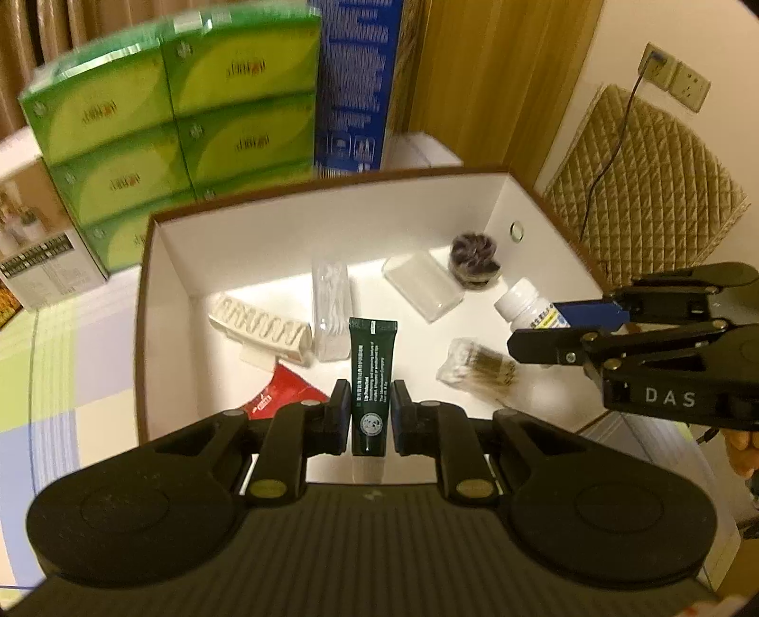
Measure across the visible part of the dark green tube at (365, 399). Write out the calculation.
Physical span ≈ 5.2 cm
Opposite edges: (361, 456), (373, 319)
Span in the image = √((373 - 361)² + (456 - 319)²) = 138 px
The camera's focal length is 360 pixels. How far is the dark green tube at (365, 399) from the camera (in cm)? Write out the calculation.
Depth = focal length · physical span / span in the image = 360 · 5.2 / 138 = 13.6 cm
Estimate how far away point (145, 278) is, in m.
0.205
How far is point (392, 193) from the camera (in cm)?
29.5
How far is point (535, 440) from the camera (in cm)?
8.1
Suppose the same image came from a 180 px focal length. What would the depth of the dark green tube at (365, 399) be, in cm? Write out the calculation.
Depth = focal length · physical span / span in the image = 180 · 5.2 / 138 = 6.8 cm
